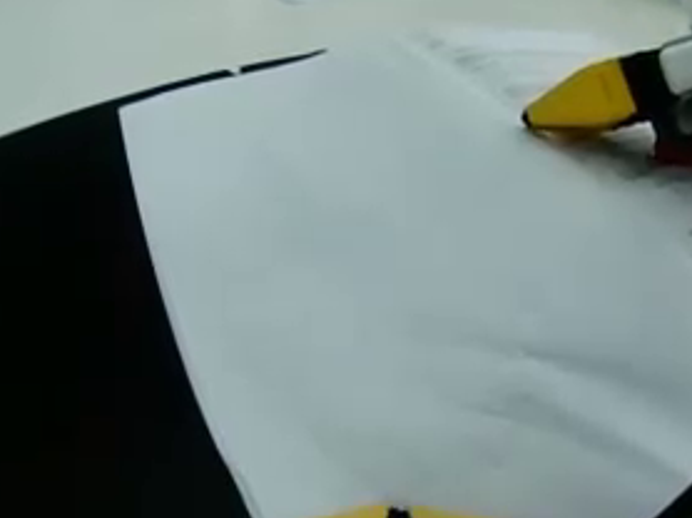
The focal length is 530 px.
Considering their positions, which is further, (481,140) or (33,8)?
(33,8)

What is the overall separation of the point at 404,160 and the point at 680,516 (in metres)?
0.178

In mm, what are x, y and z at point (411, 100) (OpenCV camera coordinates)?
(34, -83, 266)

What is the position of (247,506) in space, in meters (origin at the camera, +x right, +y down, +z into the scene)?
(-0.026, 0.063, 0.122)

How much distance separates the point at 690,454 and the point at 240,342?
143 mm

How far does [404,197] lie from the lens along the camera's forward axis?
0.683 feet

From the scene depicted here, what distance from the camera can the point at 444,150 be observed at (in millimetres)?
232

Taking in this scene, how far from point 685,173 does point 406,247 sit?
16.1cm

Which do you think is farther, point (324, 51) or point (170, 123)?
point (324, 51)

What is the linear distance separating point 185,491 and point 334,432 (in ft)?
0.144

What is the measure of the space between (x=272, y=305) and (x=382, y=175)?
0.081 meters

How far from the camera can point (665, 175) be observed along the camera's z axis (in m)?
0.223

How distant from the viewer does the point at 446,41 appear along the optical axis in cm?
32.6

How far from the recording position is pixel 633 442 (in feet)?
0.421

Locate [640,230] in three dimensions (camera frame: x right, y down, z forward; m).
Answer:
(0.122, -0.012, 0.193)

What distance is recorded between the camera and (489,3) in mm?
442

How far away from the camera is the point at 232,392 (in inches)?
5.72

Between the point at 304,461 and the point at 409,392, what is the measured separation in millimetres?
36

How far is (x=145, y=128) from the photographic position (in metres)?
0.254

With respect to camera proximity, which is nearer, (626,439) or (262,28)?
(626,439)

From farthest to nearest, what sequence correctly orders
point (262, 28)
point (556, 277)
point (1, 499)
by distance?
point (262, 28)
point (556, 277)
point (1, 499)

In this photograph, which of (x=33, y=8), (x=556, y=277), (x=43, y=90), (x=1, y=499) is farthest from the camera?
(x=33, y=8)

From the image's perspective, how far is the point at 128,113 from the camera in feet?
0.878
